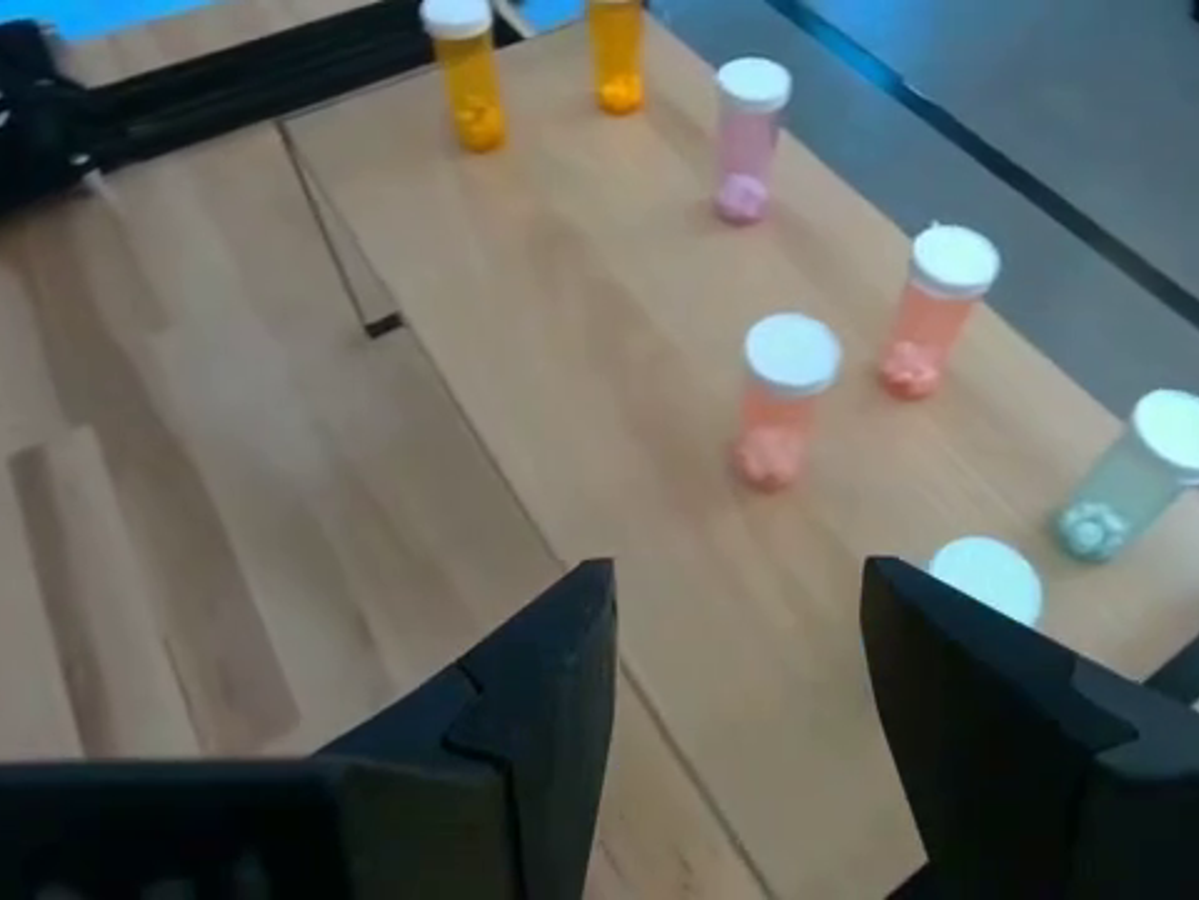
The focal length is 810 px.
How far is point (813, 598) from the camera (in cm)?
25.3
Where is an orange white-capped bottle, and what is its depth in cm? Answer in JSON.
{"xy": [790, 348], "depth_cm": 22.8}
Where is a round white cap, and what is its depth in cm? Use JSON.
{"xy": [1185, 428], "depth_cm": 21.5}
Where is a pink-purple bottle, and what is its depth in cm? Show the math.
Location: (755, 83)
Edge pixels: (751, 221), (754, 59)
Size in pixels = √((754 − 751)² + (221 − 59)²) = 162 px
True size ≈ 6.4 cm
Distance = focal length × true size / size in pixels = 810 × 6.4 / 162 = 32.0 cm
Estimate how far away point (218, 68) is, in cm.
61.7
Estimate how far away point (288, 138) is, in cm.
37.2
